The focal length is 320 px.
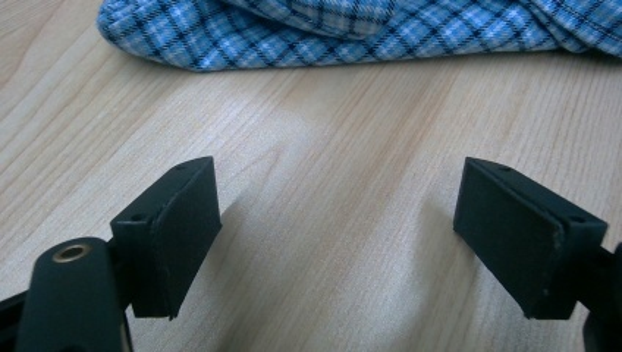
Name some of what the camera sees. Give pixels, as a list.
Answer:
- cloth (352, 28)

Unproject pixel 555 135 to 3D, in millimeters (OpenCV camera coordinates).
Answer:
(96, -16, 124)

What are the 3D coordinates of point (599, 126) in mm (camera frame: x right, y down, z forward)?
(114, -20, 125)

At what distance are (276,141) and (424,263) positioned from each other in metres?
0.069

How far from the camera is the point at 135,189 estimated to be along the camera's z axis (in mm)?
113

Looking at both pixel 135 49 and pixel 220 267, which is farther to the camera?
pixel 135 49

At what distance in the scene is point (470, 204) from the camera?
0.090 m

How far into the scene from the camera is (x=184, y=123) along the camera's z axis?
0.125 meters

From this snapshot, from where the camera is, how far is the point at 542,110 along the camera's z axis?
13.0cm

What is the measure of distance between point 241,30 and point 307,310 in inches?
4.67

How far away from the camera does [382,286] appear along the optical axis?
0.101 meters

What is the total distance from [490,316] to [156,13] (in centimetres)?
16.5

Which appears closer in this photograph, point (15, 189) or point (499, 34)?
point (15, 189)

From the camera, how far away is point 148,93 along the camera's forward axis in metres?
0.132

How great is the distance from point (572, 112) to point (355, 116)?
0.088m

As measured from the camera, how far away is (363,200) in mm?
113

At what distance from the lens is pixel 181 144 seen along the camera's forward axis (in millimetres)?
121
